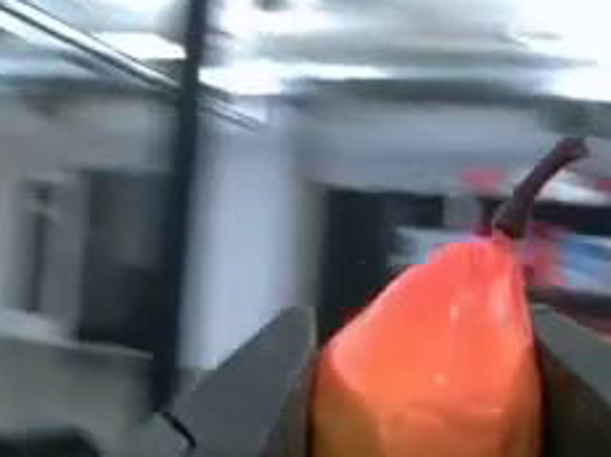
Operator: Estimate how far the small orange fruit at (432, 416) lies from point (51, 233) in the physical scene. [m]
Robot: 5.253 meters
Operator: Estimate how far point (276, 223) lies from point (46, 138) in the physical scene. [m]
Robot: 1.485 meters
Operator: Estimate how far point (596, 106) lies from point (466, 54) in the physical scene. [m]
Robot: 0.834 meters
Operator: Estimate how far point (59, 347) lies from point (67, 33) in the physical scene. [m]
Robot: 1.866 meters
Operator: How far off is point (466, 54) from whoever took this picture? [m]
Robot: 4.657 meters
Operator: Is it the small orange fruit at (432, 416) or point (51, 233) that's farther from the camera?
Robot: point (51, 233)
